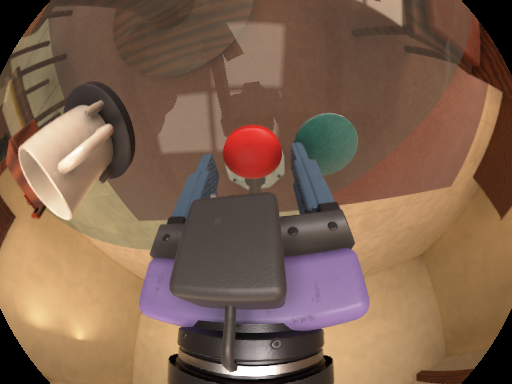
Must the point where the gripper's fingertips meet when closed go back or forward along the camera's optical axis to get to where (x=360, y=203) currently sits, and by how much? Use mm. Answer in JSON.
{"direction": "forward", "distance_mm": 1172}

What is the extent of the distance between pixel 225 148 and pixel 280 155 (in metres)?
0.051

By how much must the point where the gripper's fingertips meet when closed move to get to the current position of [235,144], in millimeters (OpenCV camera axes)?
(-15, -12, -12)

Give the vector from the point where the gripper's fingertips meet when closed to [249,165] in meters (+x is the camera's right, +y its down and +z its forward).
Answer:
(-0.003, 0.005, 0.002)

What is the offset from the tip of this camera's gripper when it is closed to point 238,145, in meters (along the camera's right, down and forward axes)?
(-0.012, -0.011, -0.012)

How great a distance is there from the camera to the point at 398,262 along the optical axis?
2.934m

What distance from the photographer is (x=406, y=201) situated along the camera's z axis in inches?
52.28

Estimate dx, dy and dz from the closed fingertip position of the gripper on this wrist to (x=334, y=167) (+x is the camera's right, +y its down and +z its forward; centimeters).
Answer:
(8.7, 0.3, 1.2)

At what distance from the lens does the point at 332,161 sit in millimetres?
162

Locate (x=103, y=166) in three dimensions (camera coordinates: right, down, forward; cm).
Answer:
(-16.0, -2.7, 12.5)

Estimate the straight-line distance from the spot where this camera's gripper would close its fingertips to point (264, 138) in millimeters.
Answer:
25

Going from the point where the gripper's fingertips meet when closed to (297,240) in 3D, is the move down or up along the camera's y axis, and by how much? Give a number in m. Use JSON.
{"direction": "down", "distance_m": 0.049}

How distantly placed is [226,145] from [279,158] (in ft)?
0.165

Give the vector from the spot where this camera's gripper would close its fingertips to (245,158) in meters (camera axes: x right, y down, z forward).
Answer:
(-0.007, -0.001, -0.003)

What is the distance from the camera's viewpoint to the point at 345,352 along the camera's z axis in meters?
1.973

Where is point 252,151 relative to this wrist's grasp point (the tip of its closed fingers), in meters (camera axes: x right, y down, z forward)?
(0.000, -0.006, -0.008)

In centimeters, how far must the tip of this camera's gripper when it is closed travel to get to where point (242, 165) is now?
1.1

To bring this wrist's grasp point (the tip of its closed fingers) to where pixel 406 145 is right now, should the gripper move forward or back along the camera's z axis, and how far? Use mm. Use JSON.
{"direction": "forward", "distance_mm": 730}

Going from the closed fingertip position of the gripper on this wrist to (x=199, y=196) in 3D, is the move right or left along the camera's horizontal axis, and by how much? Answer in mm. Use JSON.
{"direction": "left", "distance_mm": 35}

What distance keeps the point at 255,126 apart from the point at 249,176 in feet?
0.168
